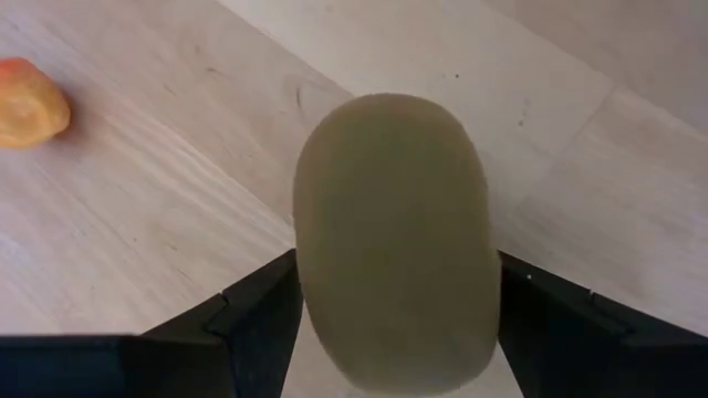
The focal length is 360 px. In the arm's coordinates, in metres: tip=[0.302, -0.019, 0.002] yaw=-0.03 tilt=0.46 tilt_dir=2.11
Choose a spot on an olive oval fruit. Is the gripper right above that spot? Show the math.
Olive oval fruit: pixel (394, 239)
Where the gripper would land: (390, 263)
Gap right in the picture ≈ 0.007 m
Gap up in the picture ≈ 0.009 m
Picture right, in the arm's axes = (cos(yaw), sin(yaw)) = (cos(-0.03), sin(-0.03)) = (1.000, -0.030)
Picture up, in the arm's axes = (-sin(yaw), cos(yaw)) = (0.030, 1.000)
Move = gap right × picture right + gap up × picture up = 0.007 × (1.000, -0.030) + 0.009 × (0.030, 1.000) = (0.007, 0.009) m
Goal = tip + move = (0.302, -0.019) + (0.007, 0.009) = (0.309, -0.010) m
Distance to move = √(0.007² + 0.009²) = 0.011 m
Lined up (within 0.02 m)? 0.011 < 0.02, so yes
